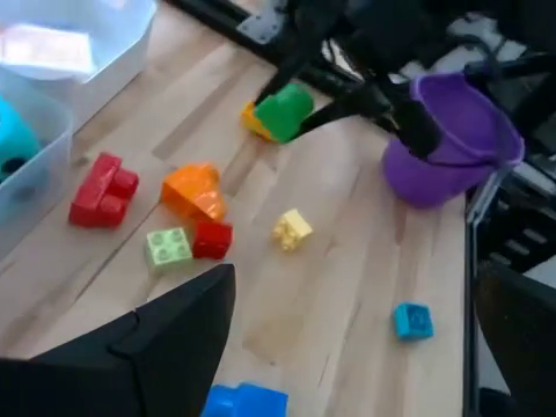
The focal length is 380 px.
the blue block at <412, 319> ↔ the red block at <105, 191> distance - 12.4 inches.
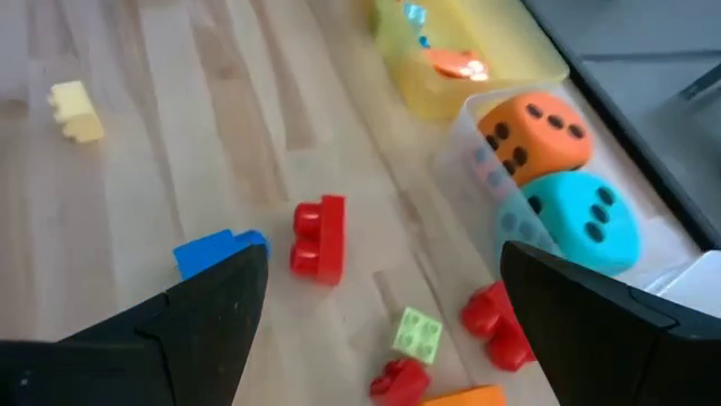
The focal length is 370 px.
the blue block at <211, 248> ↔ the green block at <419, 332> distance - 6.2 inches.
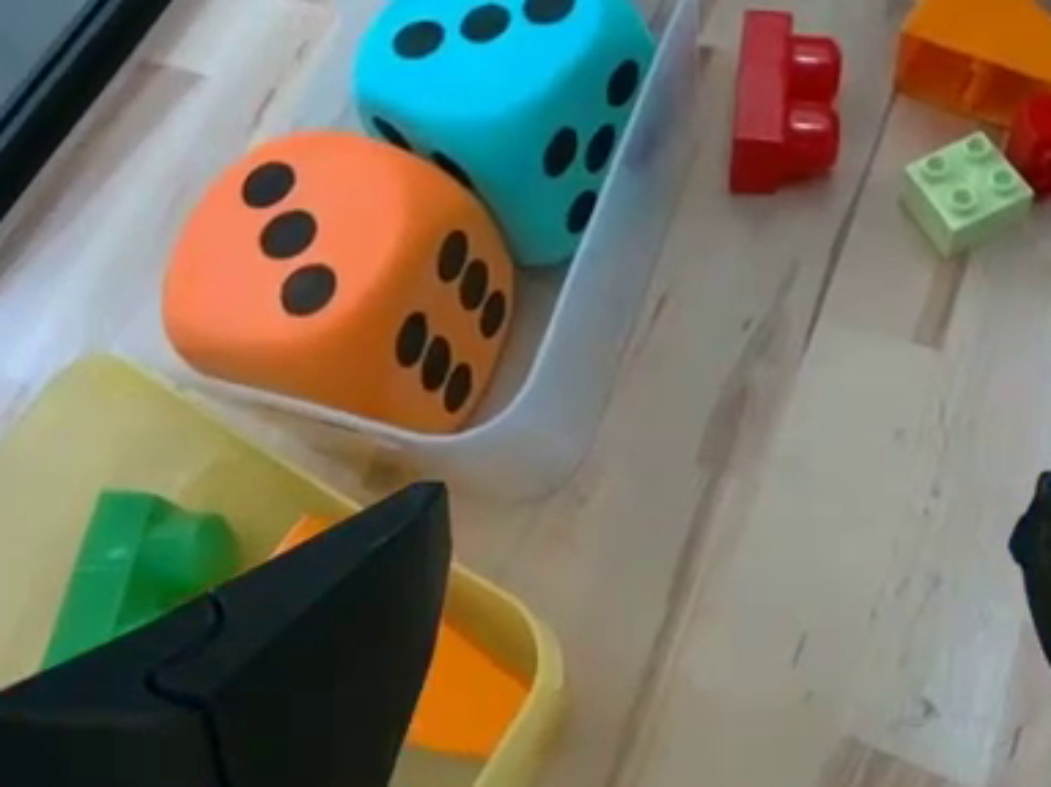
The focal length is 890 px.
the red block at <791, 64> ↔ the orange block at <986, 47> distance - 2.7 inches.
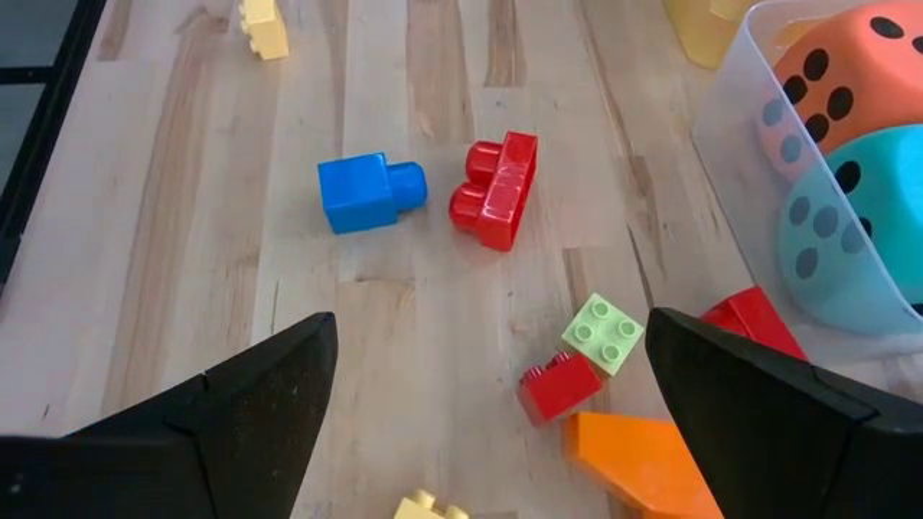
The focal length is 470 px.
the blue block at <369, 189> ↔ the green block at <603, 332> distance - 5.7 inches.
